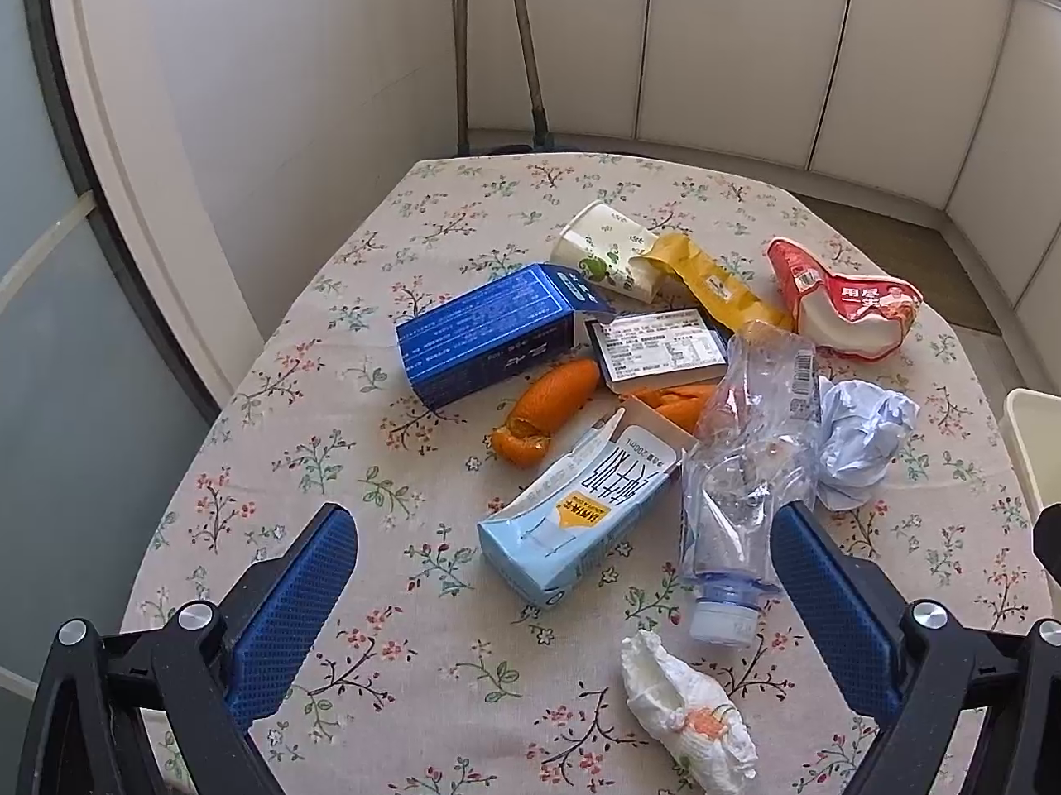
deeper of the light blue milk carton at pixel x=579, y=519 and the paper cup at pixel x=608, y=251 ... The paper cup.
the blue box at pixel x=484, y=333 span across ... 6.3 centimetres.
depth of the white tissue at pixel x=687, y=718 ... 18.2 centimetres.
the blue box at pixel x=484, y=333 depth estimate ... 31.2 centimetres.
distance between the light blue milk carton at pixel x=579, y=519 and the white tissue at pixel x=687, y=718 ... 11.2 centimetres.
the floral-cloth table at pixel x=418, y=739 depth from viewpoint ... 19.2 centimetres.
